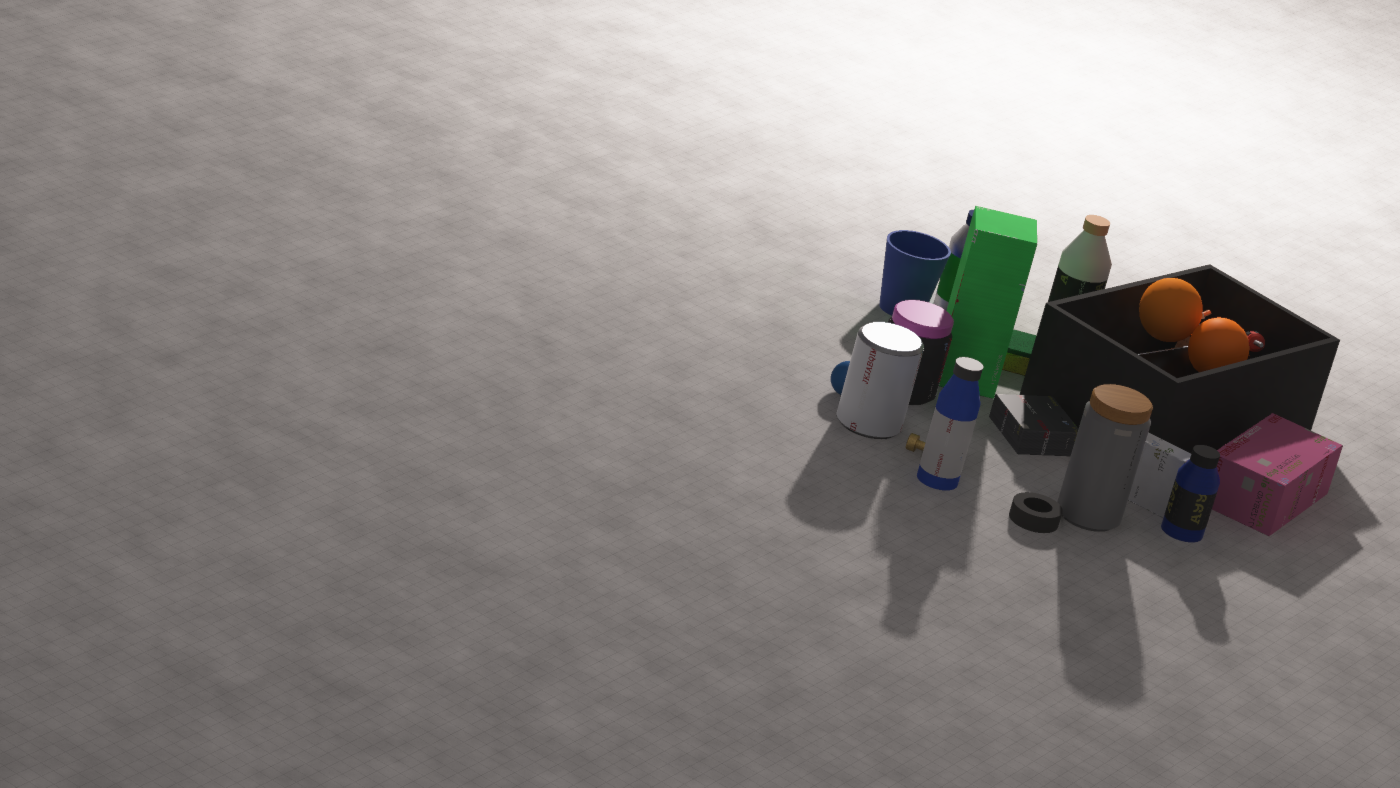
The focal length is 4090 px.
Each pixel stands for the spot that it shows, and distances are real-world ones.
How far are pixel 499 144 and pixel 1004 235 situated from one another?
2.400ft

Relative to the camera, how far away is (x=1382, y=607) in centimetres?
438.5

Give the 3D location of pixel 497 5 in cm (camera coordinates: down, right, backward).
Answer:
(-51.2, -26.7, -538.5)

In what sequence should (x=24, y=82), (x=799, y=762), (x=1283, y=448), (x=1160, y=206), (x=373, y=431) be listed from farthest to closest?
(x=1160, y=206) > (x=24, y=82) > (x=1283, y=448) > (x=373, y=431) > (x=799, y=762)

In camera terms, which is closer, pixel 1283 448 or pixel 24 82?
pixel 1283 448

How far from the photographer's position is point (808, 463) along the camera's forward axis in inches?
172.82

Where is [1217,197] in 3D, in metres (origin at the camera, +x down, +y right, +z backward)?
(-0.257, 0.676, -5.340)

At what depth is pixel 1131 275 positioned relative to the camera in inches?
198.62

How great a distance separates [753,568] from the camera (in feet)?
13.618

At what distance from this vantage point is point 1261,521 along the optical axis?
447.7cm

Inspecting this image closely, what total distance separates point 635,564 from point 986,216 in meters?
0.723

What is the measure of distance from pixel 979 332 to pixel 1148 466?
27.2 cm

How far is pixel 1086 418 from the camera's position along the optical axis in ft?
14.291

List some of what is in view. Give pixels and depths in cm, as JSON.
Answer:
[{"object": "box", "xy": [1034, 424], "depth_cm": 452.9}, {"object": "bottle", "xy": [951, 427], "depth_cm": 436.9}]

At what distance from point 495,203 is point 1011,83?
1.006 metres

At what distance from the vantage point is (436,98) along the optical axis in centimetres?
505.9

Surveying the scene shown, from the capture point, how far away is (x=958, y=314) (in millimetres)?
4595

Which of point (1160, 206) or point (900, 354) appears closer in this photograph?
point (900, 354)
